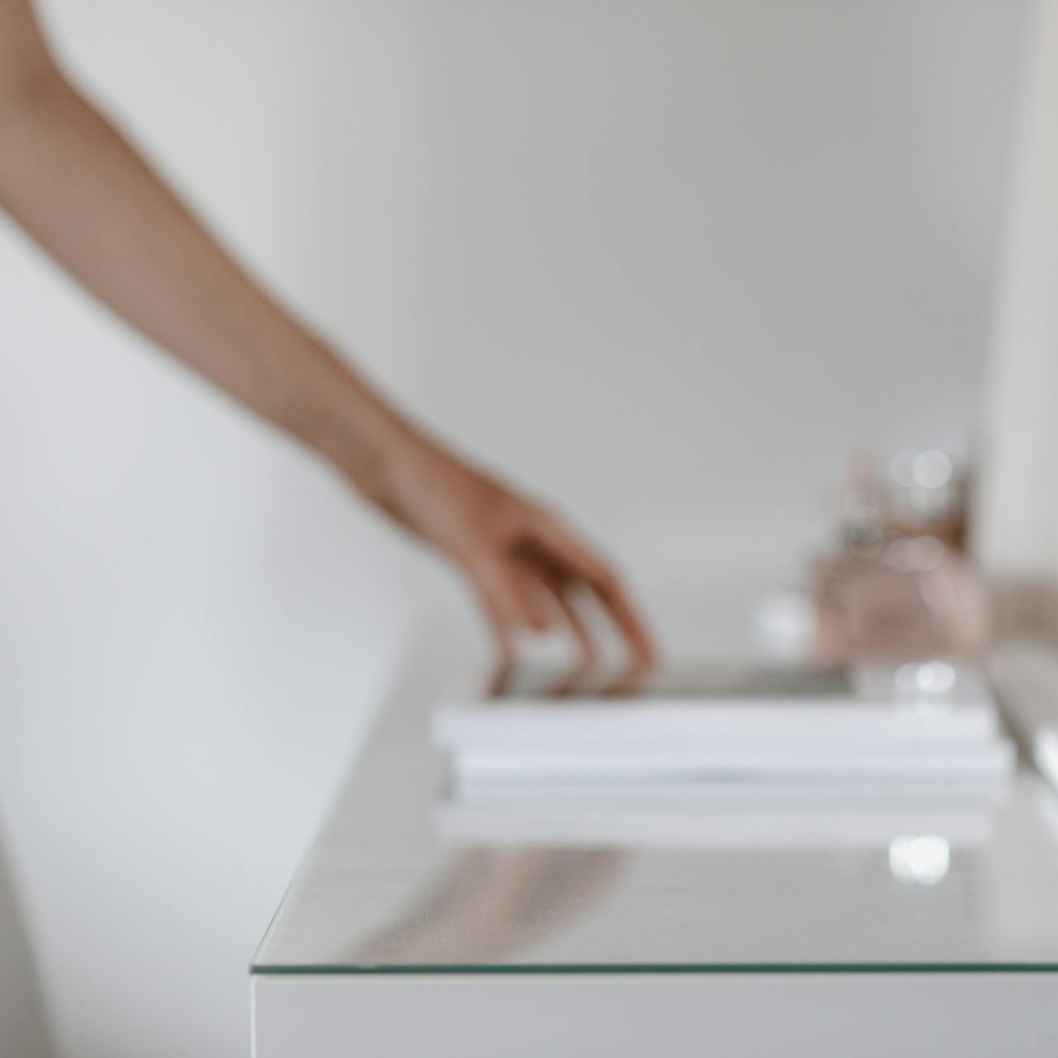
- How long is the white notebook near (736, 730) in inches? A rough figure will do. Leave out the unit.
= 11
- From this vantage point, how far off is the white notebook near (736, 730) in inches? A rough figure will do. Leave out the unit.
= 47
